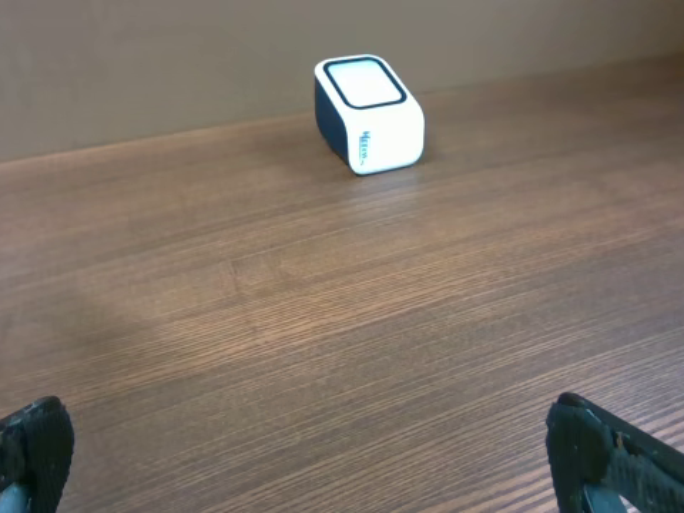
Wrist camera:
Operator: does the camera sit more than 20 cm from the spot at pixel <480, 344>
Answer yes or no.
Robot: Yes.
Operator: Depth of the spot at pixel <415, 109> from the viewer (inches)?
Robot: Its depth is about 18.9 in.
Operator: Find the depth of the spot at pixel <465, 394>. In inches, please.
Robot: 11.1 in or so.
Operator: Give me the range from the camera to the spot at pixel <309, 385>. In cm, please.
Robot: 28.1 cm.
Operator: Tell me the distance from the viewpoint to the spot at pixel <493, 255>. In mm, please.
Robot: The depth is 387 mm.
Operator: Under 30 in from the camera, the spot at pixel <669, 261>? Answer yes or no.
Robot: Yes.
